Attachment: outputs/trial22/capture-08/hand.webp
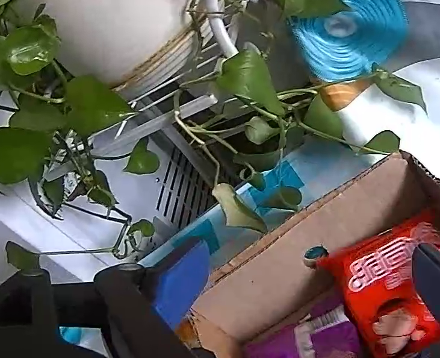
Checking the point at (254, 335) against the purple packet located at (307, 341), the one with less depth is the purple packet located at (307, 341).
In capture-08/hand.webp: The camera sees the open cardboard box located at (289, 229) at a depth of 11.9 inches.
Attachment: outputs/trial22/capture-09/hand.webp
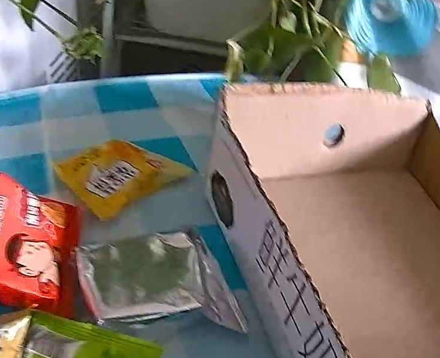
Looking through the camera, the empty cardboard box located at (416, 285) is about 10.9 inches away.
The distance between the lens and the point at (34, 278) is 8.5 inches.
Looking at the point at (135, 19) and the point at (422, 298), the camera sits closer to the point at (422, 298).
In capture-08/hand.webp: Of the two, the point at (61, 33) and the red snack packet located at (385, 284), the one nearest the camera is the red snack packet located at (385, 284).
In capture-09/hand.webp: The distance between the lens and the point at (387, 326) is 9.9 inches.
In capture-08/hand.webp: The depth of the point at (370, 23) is 14.1 inches.
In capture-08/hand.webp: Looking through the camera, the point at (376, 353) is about 9.9 inches away.
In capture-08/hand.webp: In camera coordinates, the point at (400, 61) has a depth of 15.0 inches.
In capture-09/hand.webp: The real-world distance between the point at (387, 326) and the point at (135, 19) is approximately 22.9 inches.
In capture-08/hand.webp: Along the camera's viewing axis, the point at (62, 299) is 3.4 inches out.
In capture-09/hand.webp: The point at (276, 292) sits 8.7 inches from the camera.
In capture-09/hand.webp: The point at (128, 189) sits 11.7 inches from the camera.
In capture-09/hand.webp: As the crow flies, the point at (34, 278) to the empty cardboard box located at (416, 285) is 9.6 inches.
